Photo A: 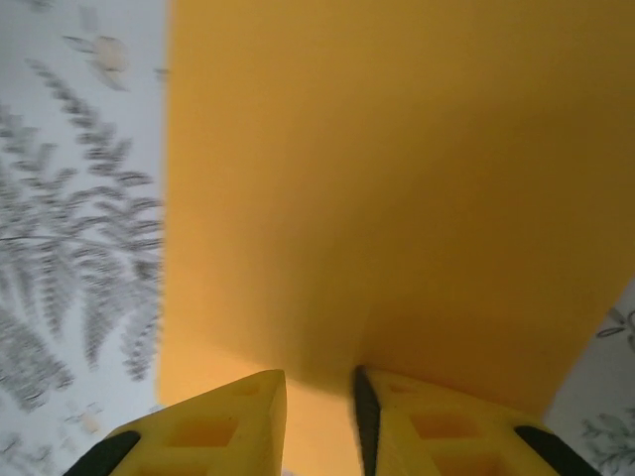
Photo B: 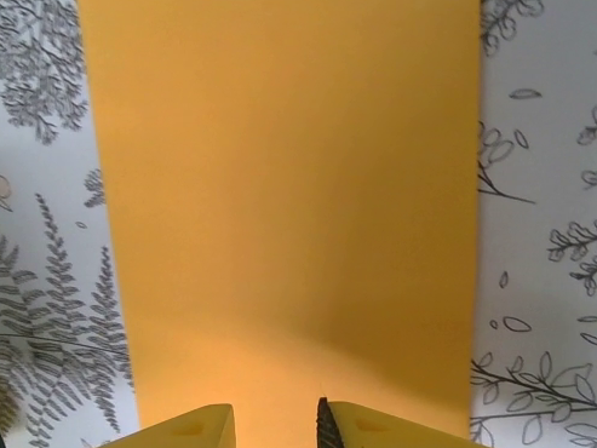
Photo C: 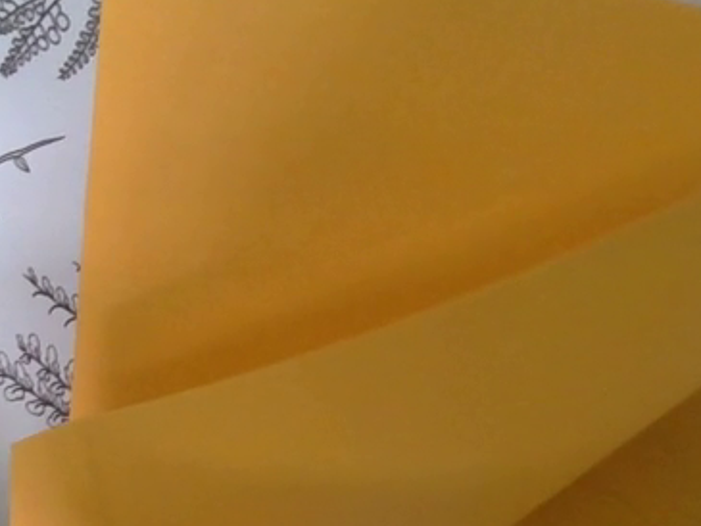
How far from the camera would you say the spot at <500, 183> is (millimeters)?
Close to 71 mm.
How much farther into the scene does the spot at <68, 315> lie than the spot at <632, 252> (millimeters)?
The spot at <68, 315> is farther by 36 mm.
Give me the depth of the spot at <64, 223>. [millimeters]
97 mm or so.
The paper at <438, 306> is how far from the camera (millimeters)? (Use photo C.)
Roughly 72 mm.
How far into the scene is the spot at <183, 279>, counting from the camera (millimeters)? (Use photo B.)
Looks like 125 mm.
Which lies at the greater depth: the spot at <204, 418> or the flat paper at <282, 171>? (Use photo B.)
The flat paper at <282, 171> is further away.
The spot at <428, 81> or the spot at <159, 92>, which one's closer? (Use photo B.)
That would be the spot at <428, 81>.
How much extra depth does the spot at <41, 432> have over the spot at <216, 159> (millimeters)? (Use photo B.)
Close to 47 mm.
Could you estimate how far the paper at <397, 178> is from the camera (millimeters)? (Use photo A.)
It's about 71 mm away.
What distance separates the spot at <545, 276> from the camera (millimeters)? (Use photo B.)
94 mm or so.
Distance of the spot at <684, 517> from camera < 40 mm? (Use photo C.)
Nope.
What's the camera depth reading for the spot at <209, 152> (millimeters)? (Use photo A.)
It's roughly 86 mm from the lens.
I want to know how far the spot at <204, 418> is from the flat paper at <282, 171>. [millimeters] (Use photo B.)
56 mm or so.
